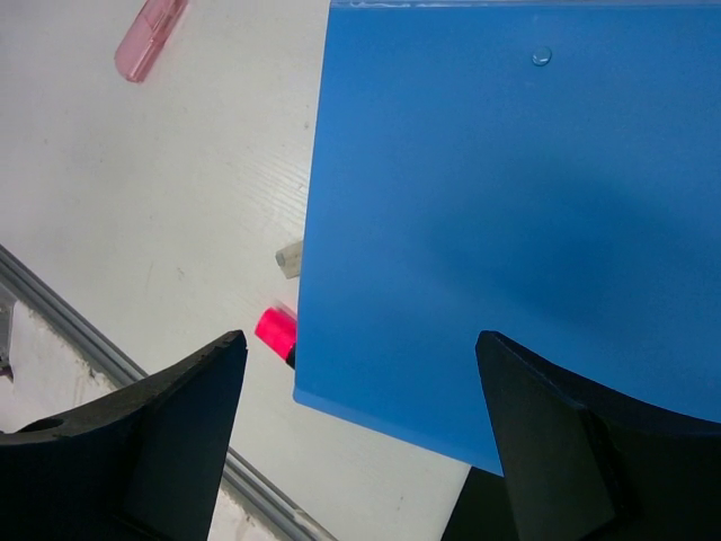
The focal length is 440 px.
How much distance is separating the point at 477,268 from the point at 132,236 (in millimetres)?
304

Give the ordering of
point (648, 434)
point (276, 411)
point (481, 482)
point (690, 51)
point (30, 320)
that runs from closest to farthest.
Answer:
point (648, 434) → point (690, 51) → point (481, 482) → point (276, 411) → point (30, 320)

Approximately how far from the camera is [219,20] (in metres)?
0.300

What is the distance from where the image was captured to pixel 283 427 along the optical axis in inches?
13.28

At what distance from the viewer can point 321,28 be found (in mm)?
265

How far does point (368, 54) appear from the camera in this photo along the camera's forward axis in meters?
0.231

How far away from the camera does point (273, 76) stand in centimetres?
28.7

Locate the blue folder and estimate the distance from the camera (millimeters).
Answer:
[507, 203], 215 millimeters

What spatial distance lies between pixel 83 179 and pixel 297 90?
0.248 meters

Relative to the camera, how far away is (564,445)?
0.086 metres

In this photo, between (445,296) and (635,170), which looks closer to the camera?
(635,170)

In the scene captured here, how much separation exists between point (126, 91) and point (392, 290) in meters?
0.281

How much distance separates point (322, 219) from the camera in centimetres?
26.0

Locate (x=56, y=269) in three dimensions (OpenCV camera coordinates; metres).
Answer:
(-0.317, -0.004, 0.449)

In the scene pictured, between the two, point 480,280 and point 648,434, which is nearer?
point 648,434

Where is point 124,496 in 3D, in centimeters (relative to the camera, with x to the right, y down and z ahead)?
(-4.1, 3.8, 7.4)

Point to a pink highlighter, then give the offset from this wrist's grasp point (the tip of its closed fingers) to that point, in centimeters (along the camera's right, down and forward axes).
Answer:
[273, 329], offset (-6.2, 1.5, 15.8)

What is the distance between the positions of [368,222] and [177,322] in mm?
217

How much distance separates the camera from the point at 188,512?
0.331 ft
